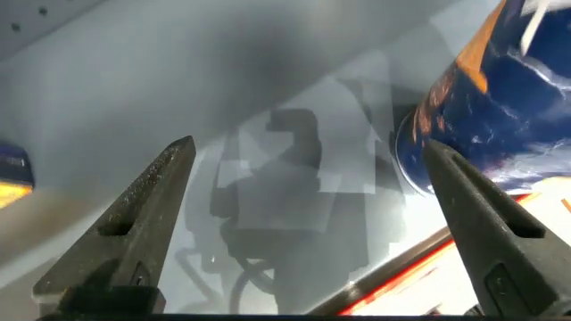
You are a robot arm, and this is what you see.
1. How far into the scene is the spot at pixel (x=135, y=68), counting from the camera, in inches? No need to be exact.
8 in
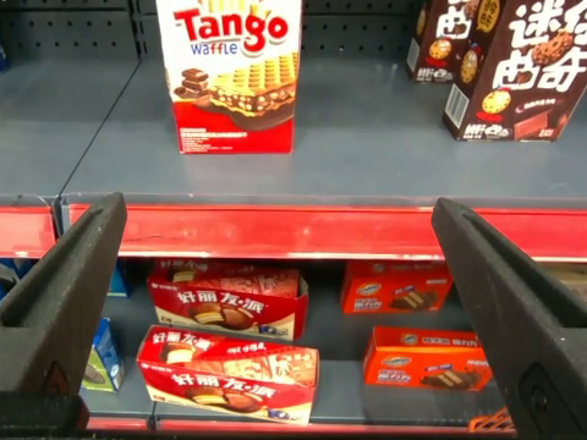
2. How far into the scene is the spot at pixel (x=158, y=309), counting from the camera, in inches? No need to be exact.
23 in
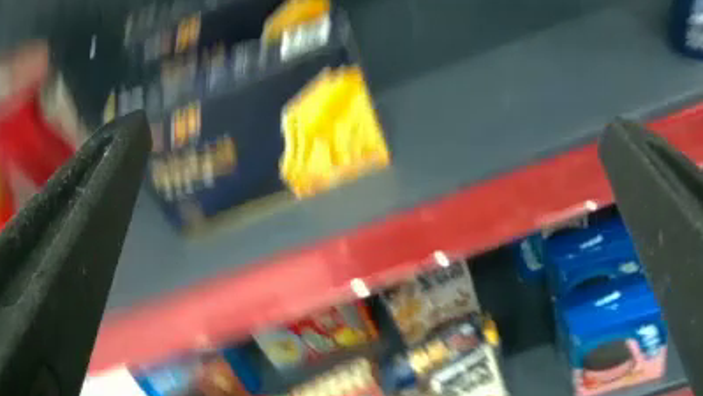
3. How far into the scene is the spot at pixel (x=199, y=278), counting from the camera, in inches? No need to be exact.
16 in
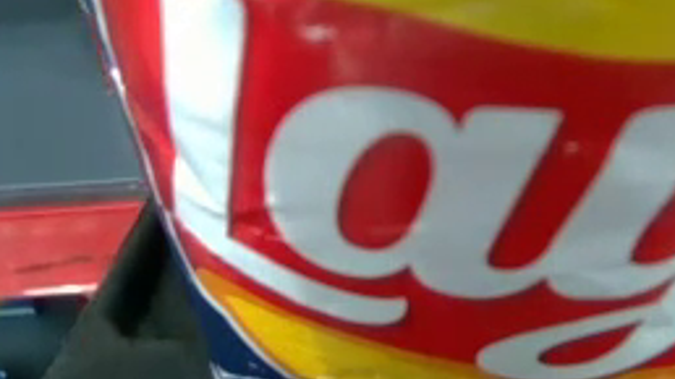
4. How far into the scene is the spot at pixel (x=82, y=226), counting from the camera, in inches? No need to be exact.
13 in
